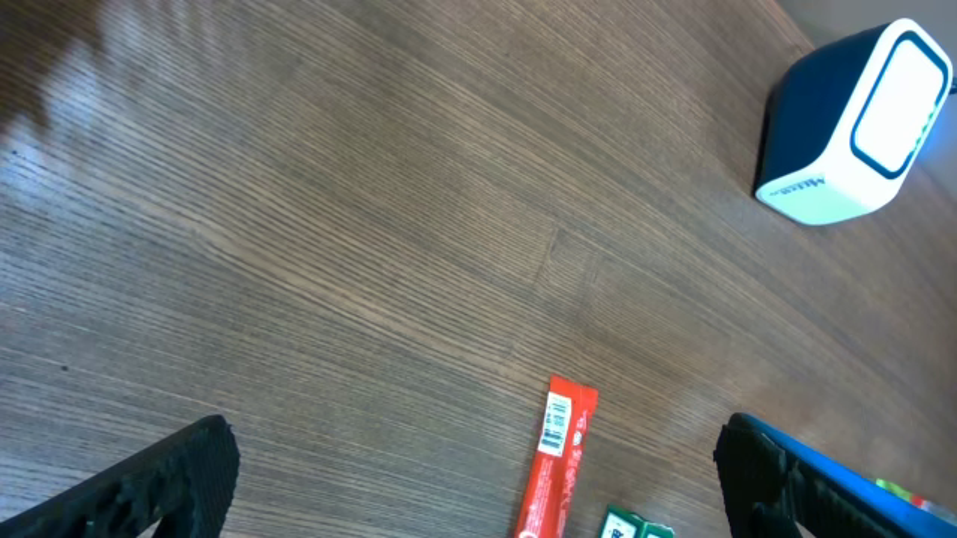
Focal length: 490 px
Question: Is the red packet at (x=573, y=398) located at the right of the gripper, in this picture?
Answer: Yes.

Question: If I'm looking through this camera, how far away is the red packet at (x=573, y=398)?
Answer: 28.4 centimeters.

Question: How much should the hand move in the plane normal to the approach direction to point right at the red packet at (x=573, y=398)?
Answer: 5.5 centimeters to the right; 12.0 centimeters down.

